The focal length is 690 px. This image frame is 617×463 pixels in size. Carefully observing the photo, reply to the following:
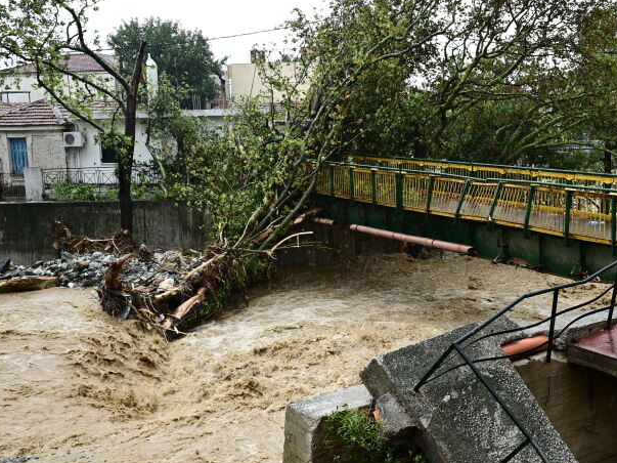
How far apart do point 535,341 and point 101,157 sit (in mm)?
24411

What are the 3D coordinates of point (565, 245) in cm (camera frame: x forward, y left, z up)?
(1056, -408, -22)

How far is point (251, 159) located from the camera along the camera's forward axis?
1836 cm

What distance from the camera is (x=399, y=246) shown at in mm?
22600

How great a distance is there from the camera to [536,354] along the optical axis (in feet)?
22.3

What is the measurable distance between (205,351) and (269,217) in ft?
16.4

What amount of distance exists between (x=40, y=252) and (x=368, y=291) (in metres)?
10.1

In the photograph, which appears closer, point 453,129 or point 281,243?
point 281,243

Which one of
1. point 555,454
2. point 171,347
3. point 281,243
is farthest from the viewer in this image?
point 281,243

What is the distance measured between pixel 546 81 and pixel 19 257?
54.7 ft

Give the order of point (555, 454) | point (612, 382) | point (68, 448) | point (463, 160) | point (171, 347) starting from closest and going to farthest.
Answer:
point (555, 454) < point (612, 382) < point (68, 448) < point (171, 347) < point (463, 160)

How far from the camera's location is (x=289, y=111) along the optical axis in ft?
63.3

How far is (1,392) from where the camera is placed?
1120 centimetres

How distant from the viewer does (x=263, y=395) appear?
11.3 metres

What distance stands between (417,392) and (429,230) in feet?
26.8

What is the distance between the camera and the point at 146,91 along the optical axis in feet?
68.5

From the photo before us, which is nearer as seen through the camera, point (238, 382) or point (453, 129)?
point (238, 382)

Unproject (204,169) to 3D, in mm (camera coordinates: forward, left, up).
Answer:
(19054, 2731, 1669)

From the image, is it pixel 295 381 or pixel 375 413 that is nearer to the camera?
pixel 375 413

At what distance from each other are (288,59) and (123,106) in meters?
5.23

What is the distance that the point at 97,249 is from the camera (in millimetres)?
21326

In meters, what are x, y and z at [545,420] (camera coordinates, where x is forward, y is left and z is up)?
(6.04, -2.14, -1.70)

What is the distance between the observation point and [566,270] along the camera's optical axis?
34.8 feet
